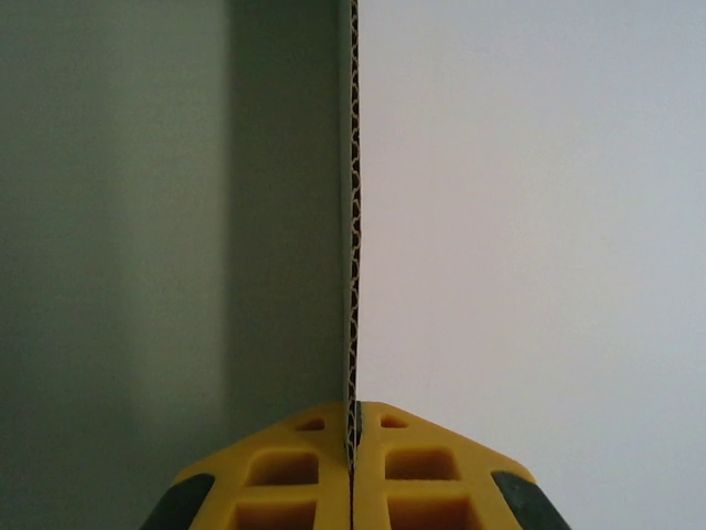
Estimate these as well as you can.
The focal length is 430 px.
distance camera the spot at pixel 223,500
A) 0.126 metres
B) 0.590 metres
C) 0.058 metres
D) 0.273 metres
C) 0.058 metres
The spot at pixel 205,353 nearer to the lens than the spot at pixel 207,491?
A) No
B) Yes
A) No
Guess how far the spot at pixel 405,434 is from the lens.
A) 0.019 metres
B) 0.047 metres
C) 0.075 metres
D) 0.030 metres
C) 0.075 metres
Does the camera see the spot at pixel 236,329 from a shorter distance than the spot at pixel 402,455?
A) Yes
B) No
B) No
